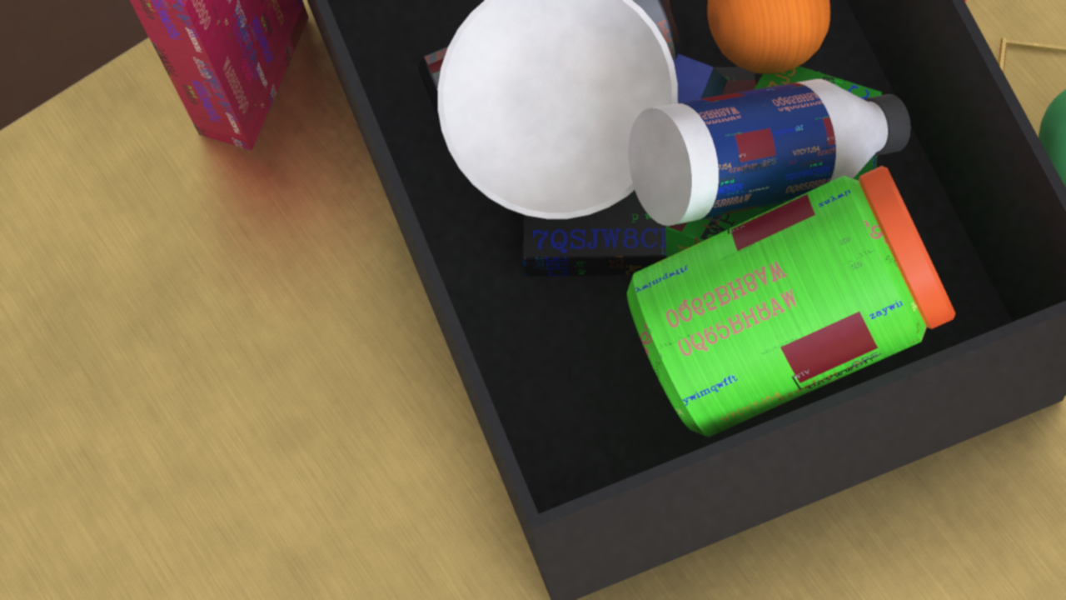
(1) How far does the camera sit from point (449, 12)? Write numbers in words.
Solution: one hundred twenty-seven centimetres
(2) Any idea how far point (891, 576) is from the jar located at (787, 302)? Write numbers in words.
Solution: twenty-three centimetres
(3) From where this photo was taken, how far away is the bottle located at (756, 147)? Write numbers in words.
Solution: one hundred two centimetres
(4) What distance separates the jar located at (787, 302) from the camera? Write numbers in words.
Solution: ninety-eight centimetres
